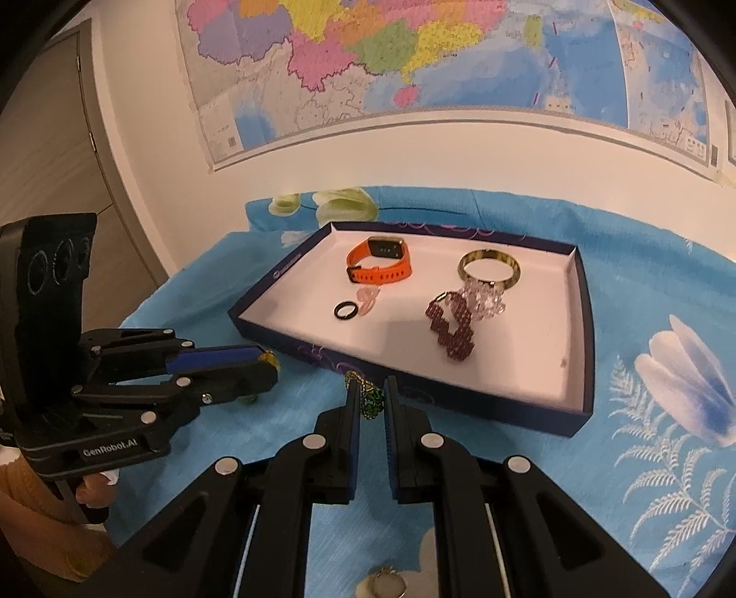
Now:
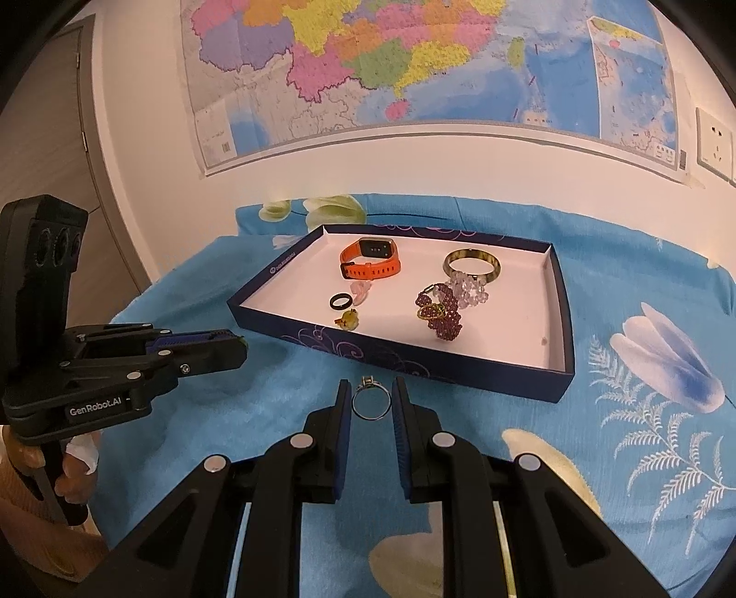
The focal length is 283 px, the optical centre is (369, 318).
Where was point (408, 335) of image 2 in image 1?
[415, 353]
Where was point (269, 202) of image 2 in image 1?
[278, 195]
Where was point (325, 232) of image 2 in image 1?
[334, 230]
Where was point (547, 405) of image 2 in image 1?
[560, 440]
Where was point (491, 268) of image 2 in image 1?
[510, 272]
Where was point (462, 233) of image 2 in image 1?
[478, 232]
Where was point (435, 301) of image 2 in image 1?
[447, 313]
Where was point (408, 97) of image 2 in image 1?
[417, 82]
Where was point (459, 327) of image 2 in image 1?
[471, 345]
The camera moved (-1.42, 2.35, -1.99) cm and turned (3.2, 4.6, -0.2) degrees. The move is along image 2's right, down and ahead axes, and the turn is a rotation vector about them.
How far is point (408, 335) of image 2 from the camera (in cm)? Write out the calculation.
Same point in image 1: (415, 353)
Lens distortion: small
With the camera's turn undone = (415, 353) rotated by (-3.2, -4.6, 0.2) degrees = (392, 369)
Disparity in y = 369 - 335 = 34 px
Pixels from centre = 369 - 318 = 51 px
Depth = (focal length * move down - pixels from centre * move ahead) / disparity = (283 * 2.35 - 51 * (-1.99)) / 34 = (665.05 - (-101.49)) / 34 = 766.54 / 34 = 22.5 cm
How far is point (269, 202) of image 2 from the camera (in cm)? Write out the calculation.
Same point in image 1: (278, 195)
Lens distortion: too large to triangulate
Estimated depth: about 51.5 cm
